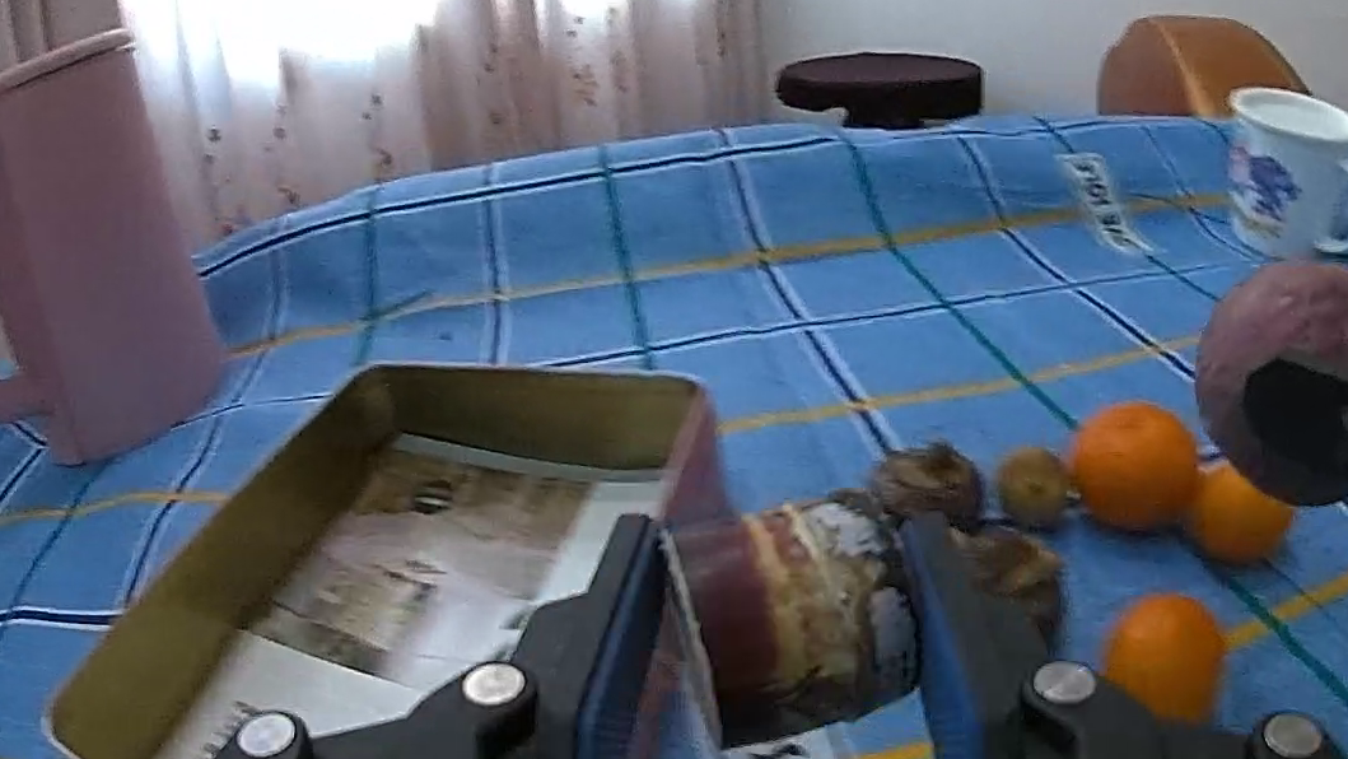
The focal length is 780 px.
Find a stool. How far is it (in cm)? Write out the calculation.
Pixel: (882, 92)
Opposite edges: (777, 90), (982, 90)
Span in pixels = 982 - 777 = 205 px
Real span ≈ 58.2 cm
Depth = focal length · real span / span in pixels = 780 · 58.2 / 205 = 221.4 cm
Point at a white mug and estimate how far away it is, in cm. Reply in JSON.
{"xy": [1293, 167], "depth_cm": 40.5}
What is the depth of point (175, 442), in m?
0.31
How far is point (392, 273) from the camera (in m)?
0.43
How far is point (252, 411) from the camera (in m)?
0.33
